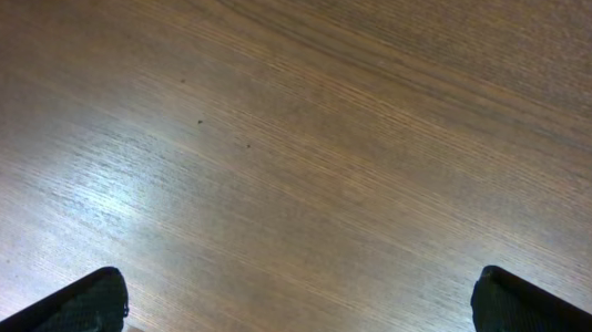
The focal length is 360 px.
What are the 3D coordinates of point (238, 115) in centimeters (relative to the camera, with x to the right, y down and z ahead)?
(-4.2, -3.7, 26.6)

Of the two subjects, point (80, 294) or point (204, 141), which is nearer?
point (80, 294)

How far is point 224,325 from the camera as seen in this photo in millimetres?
329

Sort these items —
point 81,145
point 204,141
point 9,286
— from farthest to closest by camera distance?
1. point 9,286
2. point 81,145
3. point 204,141

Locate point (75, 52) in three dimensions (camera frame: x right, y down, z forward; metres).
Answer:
(-0.169, -0.088, 0.278)

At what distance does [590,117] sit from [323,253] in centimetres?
20.5

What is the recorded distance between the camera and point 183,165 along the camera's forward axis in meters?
0.288

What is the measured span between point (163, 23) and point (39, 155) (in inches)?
6.52

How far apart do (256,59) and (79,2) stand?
0.141 m

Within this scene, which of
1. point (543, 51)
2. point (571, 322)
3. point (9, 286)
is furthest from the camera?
point (9, 286)

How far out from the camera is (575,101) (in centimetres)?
21.9

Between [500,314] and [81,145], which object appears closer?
[500,314]

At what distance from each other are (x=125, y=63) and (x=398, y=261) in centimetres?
25.6

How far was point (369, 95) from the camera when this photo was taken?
244 mm

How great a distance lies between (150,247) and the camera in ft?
1.045

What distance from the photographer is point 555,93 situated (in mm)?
220

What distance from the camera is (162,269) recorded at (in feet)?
1.061

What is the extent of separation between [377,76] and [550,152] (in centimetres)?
12.5

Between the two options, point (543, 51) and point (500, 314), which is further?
point (543, 51)

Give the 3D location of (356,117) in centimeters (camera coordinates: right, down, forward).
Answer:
(4.2, -3.4, 25.0)

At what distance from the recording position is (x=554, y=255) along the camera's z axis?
0.250 m

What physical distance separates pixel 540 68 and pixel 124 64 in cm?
28.8

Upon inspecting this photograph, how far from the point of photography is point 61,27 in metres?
0.274
